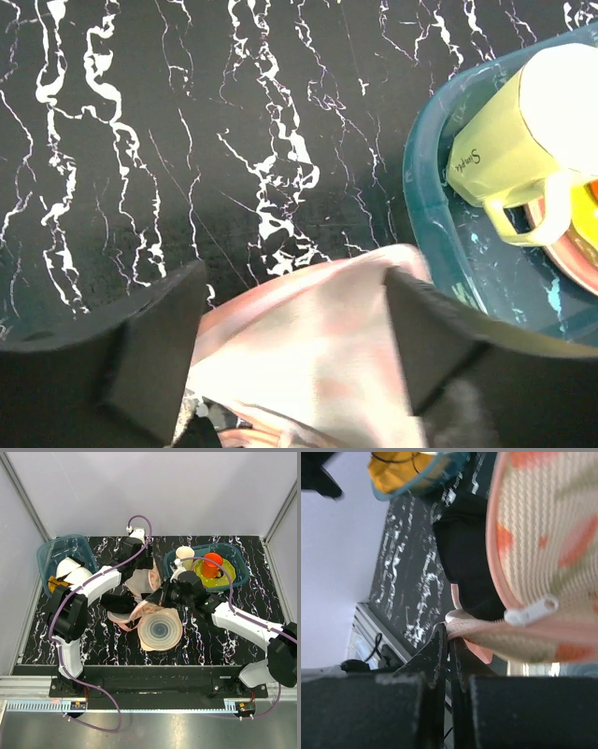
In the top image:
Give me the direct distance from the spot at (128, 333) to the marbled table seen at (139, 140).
Approximately 24.8 centimeters

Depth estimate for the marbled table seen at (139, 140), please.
Approximately 29.2 centimeters

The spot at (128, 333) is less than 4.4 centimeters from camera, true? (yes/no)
No

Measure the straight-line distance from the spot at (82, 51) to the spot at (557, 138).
Approximately 35.3 centimeters

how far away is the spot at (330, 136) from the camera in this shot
Approximately 31.0 centimeters

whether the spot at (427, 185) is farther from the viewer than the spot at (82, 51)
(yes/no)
No

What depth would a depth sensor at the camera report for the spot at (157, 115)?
Approximately 29.8 centimeters

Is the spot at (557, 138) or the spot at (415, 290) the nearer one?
The spot at (415, 290)

